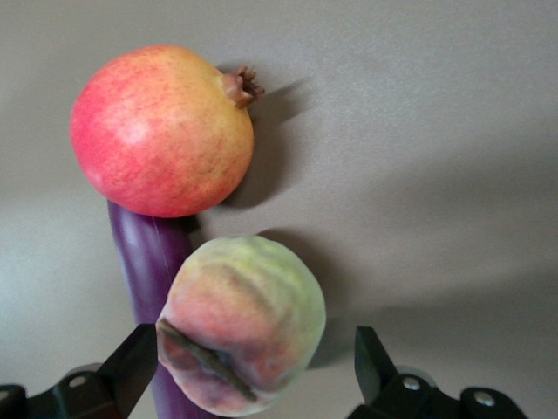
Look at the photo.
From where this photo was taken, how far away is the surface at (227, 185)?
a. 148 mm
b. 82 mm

a.

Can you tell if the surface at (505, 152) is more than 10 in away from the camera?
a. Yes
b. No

b.

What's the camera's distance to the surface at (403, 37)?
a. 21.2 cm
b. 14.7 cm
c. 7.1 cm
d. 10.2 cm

b.

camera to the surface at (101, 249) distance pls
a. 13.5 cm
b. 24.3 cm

b.

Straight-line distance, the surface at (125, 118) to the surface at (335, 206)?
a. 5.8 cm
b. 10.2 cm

b.

